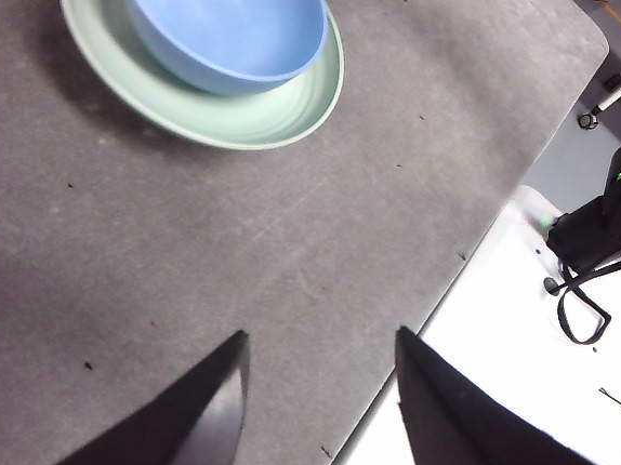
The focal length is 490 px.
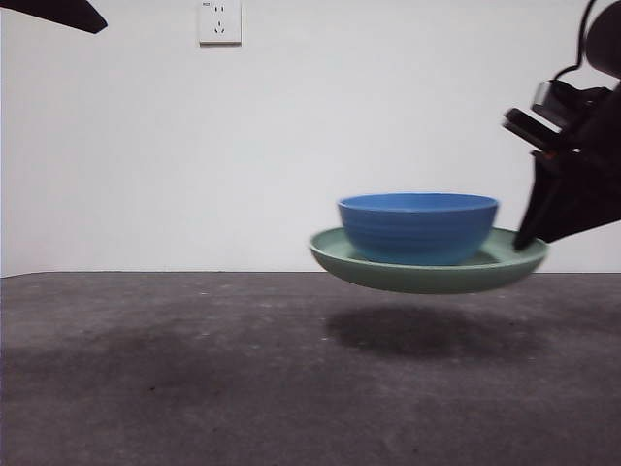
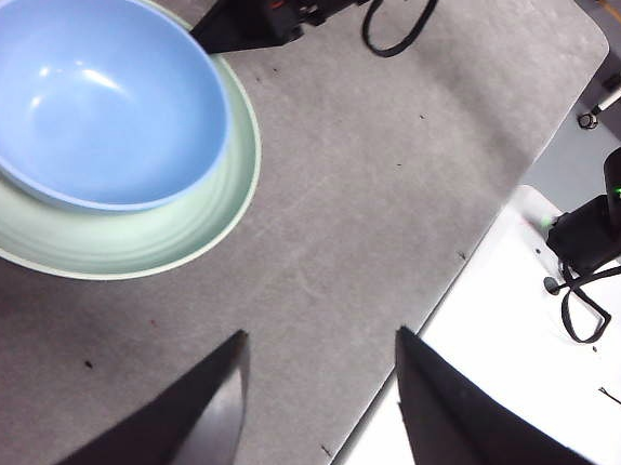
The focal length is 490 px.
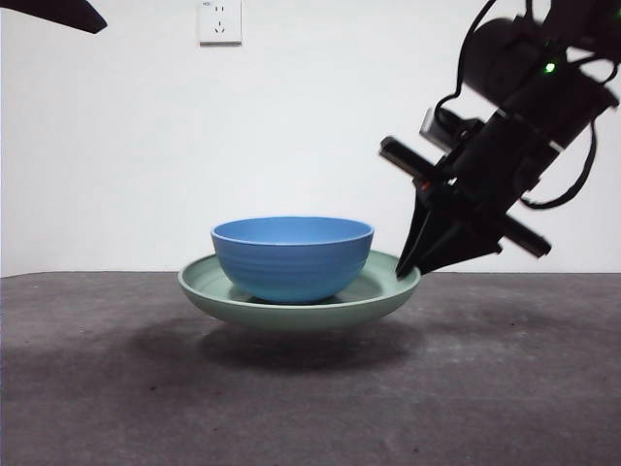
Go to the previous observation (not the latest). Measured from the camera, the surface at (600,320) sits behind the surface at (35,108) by 7 inches.
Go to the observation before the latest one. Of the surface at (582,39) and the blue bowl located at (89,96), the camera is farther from the surface at (582,39).
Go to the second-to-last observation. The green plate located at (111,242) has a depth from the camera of 12 inches.
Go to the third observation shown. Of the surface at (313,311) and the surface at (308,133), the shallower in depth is the surface at (313,311).
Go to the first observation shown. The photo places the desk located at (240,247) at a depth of 15 inches.
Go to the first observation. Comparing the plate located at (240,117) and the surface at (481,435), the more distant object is the plate located at (240,117).
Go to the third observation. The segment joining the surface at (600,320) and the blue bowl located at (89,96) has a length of 20 inches.
